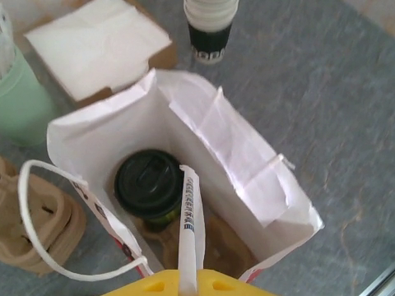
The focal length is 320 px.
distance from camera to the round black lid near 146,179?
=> 0.38 meters
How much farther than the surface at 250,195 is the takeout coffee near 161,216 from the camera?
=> 0.10 meters
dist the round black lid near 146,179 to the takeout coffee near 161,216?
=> 0.05 meters
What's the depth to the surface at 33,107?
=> 0.49 meters
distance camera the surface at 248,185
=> 0.28 meters
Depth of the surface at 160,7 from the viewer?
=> 0.70 meters
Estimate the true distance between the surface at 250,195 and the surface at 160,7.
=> 0.55 meters
